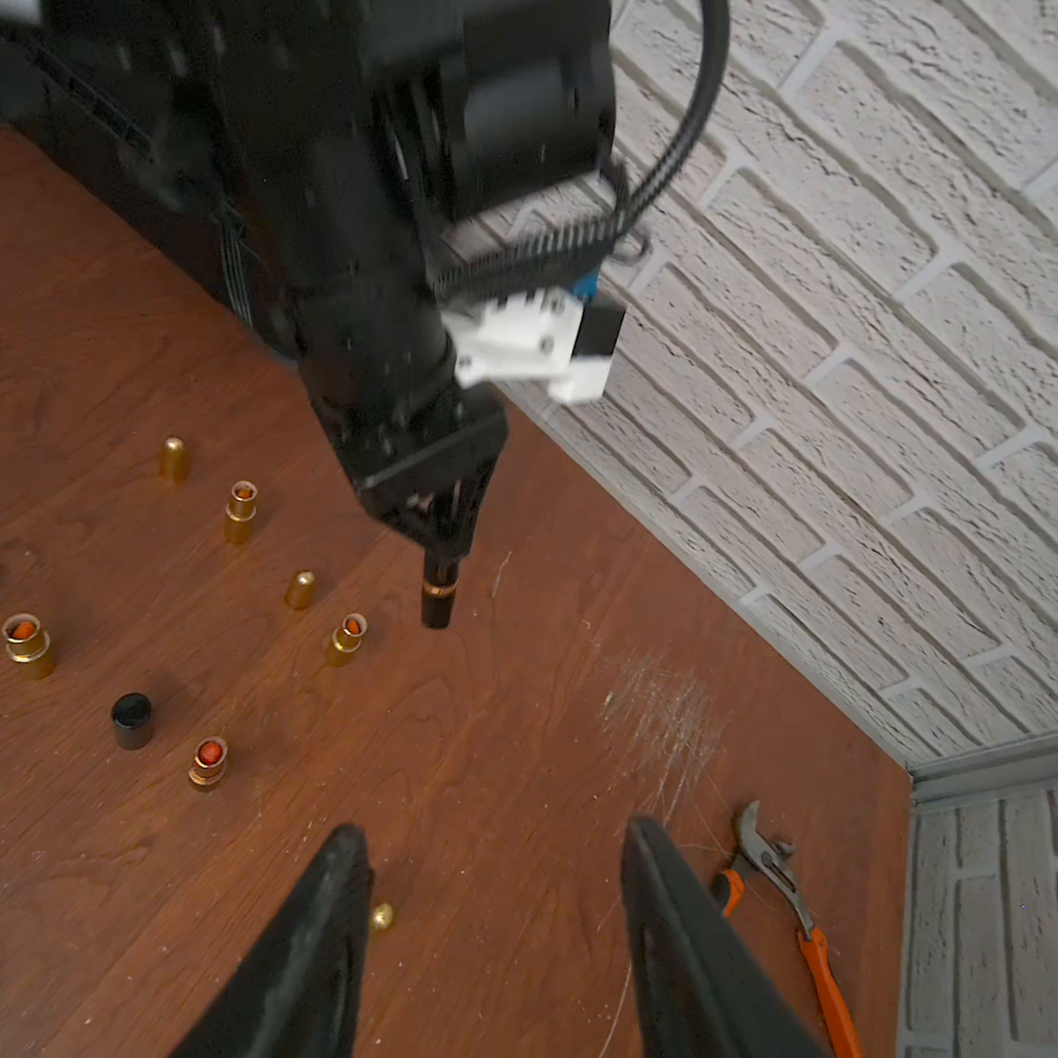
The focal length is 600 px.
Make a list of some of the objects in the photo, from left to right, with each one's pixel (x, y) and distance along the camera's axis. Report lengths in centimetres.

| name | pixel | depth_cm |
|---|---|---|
| brass cylindrical fitting | [27, 644] | 32.8 |
| black cylindrical cap | [131, 714] | 34.1 |
| brass cylindrical fitting | [175, 455] | 44.2 |
| brass cylindrical fitting | [206, 769] | 33.0 |
| brass cylindrical fitting | [344, 643] | 42.1 |
| black cylindrical cap | [441, 576] | 31.7 |
| orange-handled pliers | [754, 854] | 50.9 |

